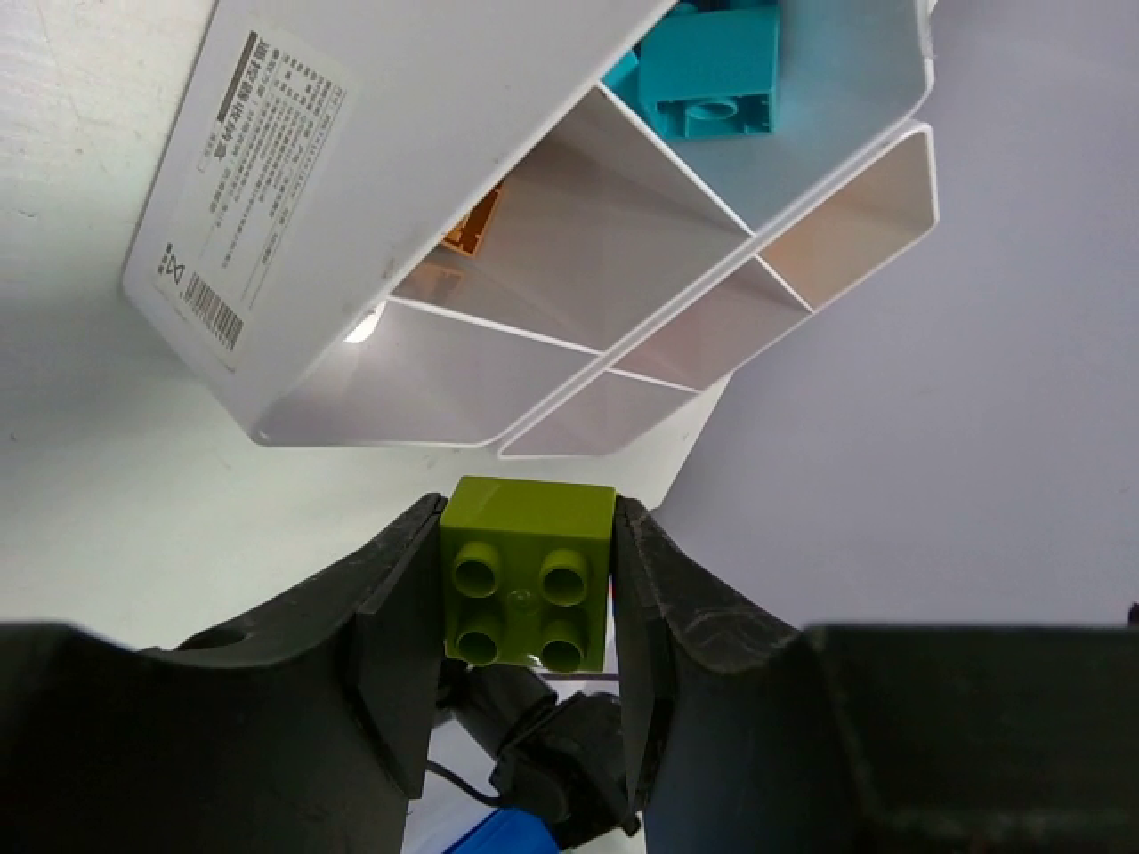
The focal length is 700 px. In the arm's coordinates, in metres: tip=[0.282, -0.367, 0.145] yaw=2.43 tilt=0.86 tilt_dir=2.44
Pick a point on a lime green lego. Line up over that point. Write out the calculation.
Lime green lego: pixel (524, 543)
Spot straight below the gripper: (208, 273)
Gap right in the image ≈ -0.014 m, ignoring height (the point only appears right of the landing spot because of the viewpoint)
Gap up in the image ≈ 0.017 m, ignoring height (the point only appears below the landing spot because of the viewpoint)
Image right, in the arm's axes = (cos(yaw), sin(yaw)) = (cos(2.43), sin(2.43)) = (-0.757, 0.653)
Image up, in the arm's axes = (-sin(yaw), cos(yaw)) = (-0.653, -0.757)
Move = gap right × image right + gap up × image up = -0.014 × (-0.757, 0.653) + 0.017 × (-0.653, -0.757) = (-0.001, -0.022) m
Target = tip + move = (0.282, -0.367) + (-0.001, -0.022) = (0.281, -0.389) m
Distance to move = √((-0.001)² + (-0.022)²) = 0.022 m
Already lined up (within 0.02 m)? 0.022 ≥ 0.02, so no
